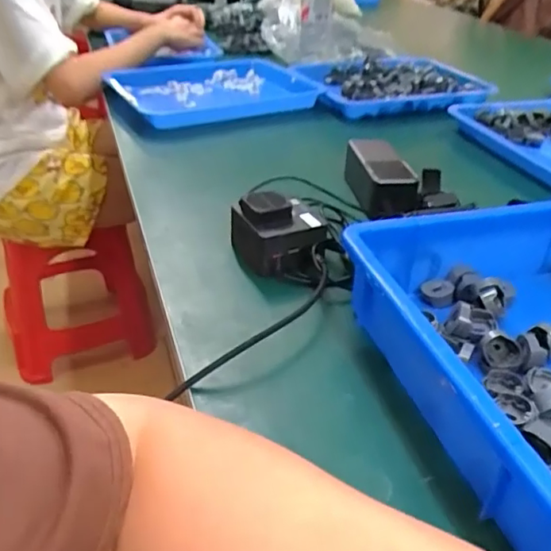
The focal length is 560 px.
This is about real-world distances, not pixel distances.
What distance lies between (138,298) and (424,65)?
0.929 m

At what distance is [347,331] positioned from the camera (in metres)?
0.490

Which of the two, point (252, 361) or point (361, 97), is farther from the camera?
point (361, 97)

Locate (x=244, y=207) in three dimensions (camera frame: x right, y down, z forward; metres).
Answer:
(-0.031, -0.066, 0.548)

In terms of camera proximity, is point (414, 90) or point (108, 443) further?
point (414, 90)

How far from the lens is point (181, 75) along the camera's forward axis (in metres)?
1.034

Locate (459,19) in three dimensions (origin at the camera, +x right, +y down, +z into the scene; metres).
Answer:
(0.607, -0.845, 1.858)

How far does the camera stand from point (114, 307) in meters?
1.556

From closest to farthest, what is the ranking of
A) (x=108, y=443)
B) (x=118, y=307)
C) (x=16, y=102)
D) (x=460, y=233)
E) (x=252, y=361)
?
1. (x=108, y=443)
2. (x=252, y=361)
3. (x=460, y=233)
4. (x=16, y=102)
5. (x=118, y=307)

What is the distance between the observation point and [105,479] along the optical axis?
26.2 centimetres

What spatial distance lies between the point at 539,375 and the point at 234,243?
0.996ft

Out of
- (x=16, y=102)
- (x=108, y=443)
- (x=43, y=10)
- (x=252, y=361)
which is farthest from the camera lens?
(x=16, y=102)

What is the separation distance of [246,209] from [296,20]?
0.725 meters

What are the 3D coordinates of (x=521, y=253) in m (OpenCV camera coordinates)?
(0.236, -0.021, 0.541)

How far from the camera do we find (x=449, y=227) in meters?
0.503

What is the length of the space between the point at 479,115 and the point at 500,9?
128.3 cm

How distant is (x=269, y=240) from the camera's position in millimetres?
528

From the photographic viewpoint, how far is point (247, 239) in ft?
1.794

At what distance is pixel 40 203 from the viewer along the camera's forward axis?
1106 mm

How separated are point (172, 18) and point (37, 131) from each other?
1.158ft

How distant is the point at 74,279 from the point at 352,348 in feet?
5.177

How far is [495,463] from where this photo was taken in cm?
31.0

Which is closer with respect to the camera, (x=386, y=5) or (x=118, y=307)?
(x=118, y=307)
